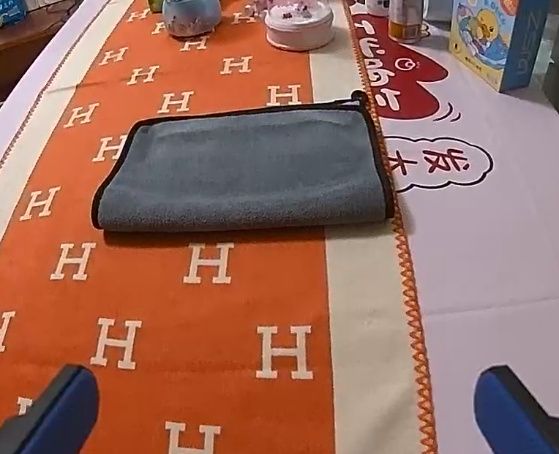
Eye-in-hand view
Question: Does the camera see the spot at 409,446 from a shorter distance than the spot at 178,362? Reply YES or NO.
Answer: YES.

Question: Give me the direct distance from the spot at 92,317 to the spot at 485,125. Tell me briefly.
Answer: 49.2 cm or so.

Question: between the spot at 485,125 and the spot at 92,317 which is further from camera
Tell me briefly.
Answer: The farther one is the spot at 485,125.

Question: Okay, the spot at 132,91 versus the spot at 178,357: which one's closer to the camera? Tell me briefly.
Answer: The nearer one is the spot at 178,357.

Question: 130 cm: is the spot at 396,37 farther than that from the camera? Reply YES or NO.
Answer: NO.

